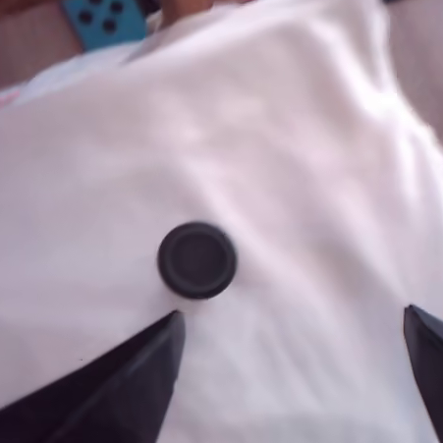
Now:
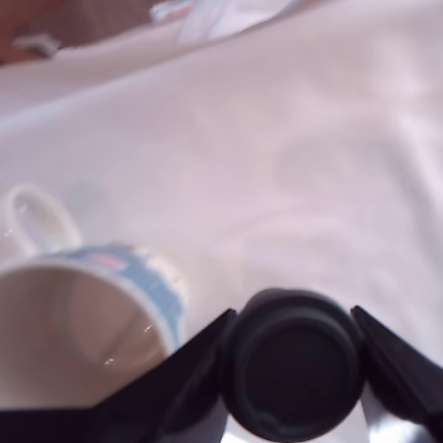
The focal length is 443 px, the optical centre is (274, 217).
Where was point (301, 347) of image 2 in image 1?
moved
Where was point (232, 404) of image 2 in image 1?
on the gripper
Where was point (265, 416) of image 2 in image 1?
moved
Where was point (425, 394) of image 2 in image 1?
on the gripper
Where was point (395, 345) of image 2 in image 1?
on the gripper
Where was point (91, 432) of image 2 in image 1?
on the gripper
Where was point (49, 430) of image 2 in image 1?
on the gripper
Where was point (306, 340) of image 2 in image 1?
moved
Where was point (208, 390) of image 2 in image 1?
on the gripper
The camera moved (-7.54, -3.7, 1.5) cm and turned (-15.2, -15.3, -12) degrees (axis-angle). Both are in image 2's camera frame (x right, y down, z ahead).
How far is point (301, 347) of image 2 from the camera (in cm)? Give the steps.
In image 1: it moved, so can't triangulate
Depth by eye ~ 9.8 cm
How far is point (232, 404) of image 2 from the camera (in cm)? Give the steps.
In image 1: it moves with the camera, so can't triangulate
Depth by eye ~ 9.9 cm
